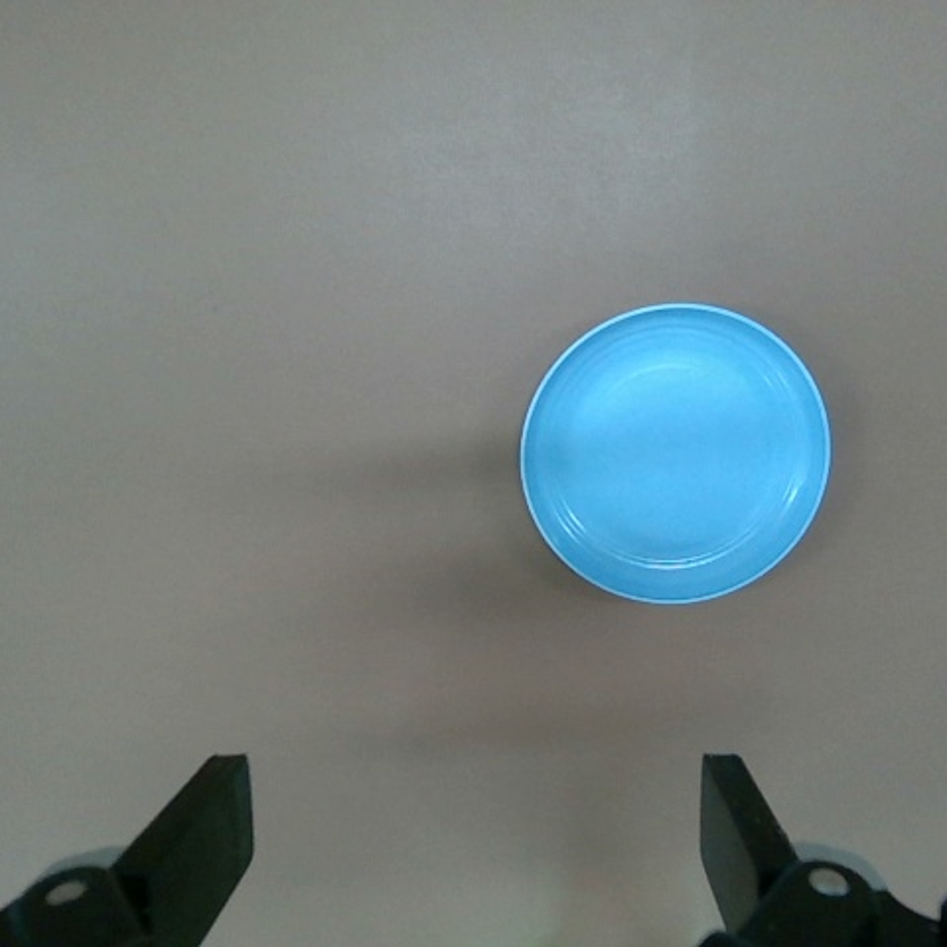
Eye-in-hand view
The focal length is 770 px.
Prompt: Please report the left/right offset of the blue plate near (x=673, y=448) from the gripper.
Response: right 10.7 centimetres

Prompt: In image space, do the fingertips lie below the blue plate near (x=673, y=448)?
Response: yes

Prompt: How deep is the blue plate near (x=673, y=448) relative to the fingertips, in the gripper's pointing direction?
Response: about 35.0 centimetres

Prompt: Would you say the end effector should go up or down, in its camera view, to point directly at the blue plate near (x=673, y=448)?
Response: up

